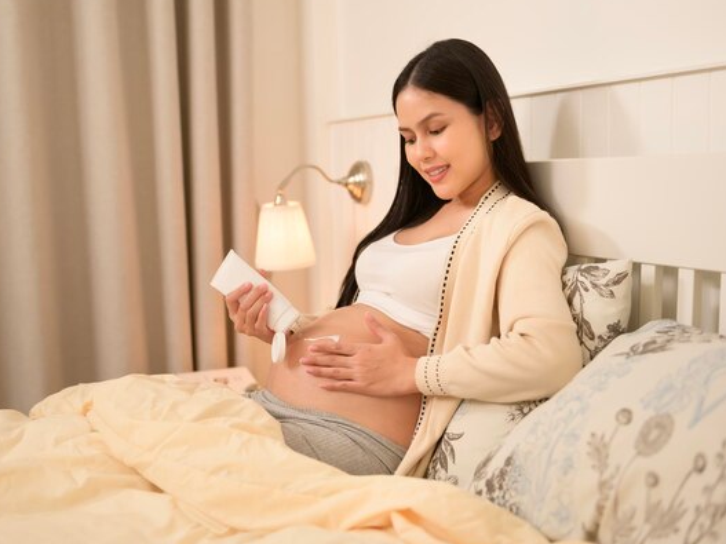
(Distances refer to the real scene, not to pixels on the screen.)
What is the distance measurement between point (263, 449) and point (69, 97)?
1.53m

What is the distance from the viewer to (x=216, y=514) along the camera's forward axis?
0.97 meters

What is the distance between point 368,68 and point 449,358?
1248 mm

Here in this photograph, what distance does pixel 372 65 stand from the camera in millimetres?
2151

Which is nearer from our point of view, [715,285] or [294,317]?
[715,285]

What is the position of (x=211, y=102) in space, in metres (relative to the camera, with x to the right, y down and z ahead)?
(-0.47, -0.52, 2.19)

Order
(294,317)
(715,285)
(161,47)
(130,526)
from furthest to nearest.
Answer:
(161,47) > (294,317) > (715,285) > (130,526)

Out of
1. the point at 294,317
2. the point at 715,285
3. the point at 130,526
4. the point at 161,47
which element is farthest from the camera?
the point at 161,47

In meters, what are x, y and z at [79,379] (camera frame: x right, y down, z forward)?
(-0.88, 0.33, 2.21)

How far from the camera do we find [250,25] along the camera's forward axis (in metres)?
2.24

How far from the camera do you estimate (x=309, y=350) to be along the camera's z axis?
4.39ft

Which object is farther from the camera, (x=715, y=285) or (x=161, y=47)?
(x=161, y=47)

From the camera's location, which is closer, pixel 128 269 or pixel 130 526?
pixel 130 526

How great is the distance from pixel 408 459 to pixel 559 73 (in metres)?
0.83

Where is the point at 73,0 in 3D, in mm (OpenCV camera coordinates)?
(-844, -791, 2072)

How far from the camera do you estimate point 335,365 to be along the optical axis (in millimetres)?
1307

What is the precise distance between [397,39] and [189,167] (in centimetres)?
78

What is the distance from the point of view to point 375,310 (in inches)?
57.8

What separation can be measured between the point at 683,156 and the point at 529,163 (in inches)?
13.8

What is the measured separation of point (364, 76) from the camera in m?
2.20

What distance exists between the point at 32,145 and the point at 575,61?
1474 millimetres

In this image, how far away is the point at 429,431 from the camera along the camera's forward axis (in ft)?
4.00

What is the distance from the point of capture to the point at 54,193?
2.14 meters
